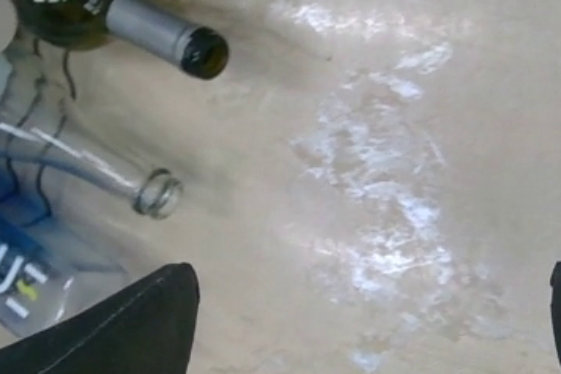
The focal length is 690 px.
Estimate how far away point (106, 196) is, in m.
0.496
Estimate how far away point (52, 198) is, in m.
0.514
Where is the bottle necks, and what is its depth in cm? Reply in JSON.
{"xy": [153, 37], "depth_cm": 37.4}
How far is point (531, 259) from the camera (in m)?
0.378
